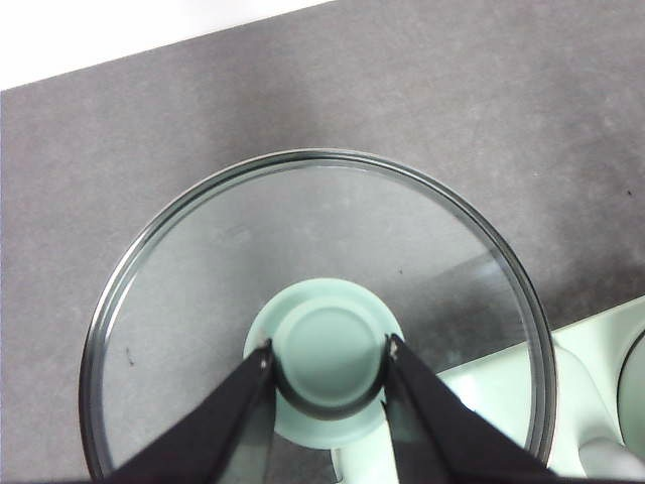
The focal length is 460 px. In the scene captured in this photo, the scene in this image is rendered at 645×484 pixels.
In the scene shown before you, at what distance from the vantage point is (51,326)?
1.219ft

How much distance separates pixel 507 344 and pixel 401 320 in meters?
0.09

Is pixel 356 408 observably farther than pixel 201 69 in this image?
No

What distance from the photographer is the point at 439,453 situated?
7.4 cm

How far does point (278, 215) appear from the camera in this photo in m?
0.40

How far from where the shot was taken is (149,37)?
443 mm

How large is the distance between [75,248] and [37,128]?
5.02 inches

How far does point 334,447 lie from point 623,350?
28.3 cm

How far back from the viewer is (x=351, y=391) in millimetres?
108

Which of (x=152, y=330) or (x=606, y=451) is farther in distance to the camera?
(x=152, y=330)

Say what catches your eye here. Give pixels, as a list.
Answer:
- round glass lid [323, 283]

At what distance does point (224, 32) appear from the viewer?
1.525ft

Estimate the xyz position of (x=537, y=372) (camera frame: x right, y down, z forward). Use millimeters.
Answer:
(70, 44, 156)

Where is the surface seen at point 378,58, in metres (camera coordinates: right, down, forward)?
(0.048, -0.184, 0.459)

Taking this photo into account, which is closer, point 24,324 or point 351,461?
point 351,461

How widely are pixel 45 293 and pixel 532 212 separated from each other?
42.2cm

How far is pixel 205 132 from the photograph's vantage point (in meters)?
0.43

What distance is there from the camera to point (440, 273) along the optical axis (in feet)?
1.29
